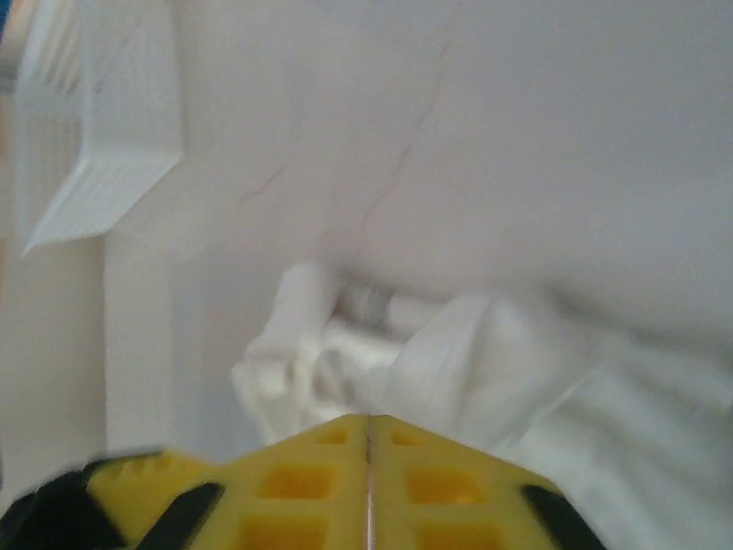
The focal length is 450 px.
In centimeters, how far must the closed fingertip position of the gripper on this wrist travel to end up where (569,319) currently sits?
11.8

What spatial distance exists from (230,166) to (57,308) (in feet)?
1.505

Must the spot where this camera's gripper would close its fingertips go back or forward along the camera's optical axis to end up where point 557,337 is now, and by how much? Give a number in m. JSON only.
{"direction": "forward", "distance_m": 0.072}

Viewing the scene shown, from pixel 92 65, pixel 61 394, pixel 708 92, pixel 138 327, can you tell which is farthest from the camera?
pixel 61 394

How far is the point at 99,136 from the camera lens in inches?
15.18

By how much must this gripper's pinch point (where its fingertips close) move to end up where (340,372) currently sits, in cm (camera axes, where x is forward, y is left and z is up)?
(14.7, 1.4, -1.9)

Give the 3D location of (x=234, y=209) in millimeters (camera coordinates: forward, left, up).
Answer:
(402, 116, 59)

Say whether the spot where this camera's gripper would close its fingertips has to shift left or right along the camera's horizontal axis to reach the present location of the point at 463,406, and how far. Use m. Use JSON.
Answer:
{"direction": "right", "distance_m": 0.038}

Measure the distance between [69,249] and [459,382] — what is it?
0.719m

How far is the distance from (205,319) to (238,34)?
0.265 metres

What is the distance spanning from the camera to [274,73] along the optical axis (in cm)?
36.2

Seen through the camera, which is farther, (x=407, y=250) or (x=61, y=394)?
(x=61, y=394)

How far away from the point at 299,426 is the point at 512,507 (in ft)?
0.719

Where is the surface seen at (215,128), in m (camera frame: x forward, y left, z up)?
(0.431, 0.143, 0.140)

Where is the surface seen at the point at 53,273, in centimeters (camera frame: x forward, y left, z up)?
(67.6, 47.2, 0.3)

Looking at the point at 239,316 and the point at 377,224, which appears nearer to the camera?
the point at 377,224

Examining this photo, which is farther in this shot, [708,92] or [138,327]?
[138,327]

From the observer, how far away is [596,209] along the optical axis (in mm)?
189

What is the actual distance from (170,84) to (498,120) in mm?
389

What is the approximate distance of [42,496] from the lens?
21.9 cm

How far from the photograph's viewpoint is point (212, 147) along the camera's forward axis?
434 millimetres

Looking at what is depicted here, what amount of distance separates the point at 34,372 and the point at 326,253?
58.3 cm

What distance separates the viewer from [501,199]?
22.0cm

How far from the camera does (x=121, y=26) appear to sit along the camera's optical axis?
429 millimetres

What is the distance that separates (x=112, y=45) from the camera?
0.414 metres

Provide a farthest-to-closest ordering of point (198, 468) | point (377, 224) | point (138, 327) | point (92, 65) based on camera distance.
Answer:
point (138, 327)
point (92, 65)
point (377, 224)
point (198, 468)

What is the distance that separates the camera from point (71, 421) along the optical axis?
667 millimetres
